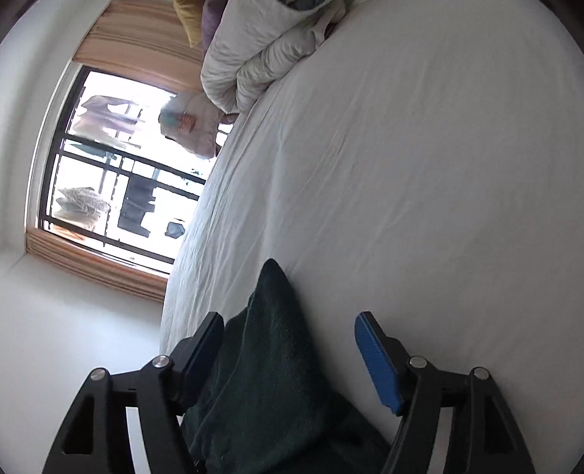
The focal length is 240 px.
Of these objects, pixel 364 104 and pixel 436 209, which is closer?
pixel 436 209

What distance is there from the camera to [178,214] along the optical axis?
8.368 ft

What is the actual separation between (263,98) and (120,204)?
7.576 ft

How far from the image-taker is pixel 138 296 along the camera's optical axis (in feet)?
6.681

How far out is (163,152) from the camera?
222.7 centimetres

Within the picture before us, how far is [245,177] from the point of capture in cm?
54.2

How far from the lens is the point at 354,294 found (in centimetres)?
14.8

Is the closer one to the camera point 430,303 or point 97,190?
point 430,303

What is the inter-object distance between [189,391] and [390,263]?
0.123 meters

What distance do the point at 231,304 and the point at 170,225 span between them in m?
2.611

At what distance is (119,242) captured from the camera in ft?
7.239

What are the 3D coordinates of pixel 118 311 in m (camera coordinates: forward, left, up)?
(1.729, 1.658, -0.688)

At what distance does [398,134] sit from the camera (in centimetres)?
16.5

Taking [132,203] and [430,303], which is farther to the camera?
[132,203]

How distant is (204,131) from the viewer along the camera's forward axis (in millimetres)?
1877

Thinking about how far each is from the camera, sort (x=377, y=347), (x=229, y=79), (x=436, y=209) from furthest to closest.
(x=229, y=79) → (x=436, y=209) → (x=377, y=347)

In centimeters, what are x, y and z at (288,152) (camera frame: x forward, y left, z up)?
(35.6, 0.5, 13.3)

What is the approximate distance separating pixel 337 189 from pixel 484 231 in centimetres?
14.1

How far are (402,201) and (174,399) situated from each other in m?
0.158

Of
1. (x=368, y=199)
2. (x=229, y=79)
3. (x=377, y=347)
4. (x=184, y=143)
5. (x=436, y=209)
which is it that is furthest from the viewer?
(x=184, y=143)

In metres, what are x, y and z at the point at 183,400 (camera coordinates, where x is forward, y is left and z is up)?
(0.056, 0.035, -0.052)

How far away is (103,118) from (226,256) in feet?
9.161

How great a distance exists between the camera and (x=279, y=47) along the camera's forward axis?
0.532 m
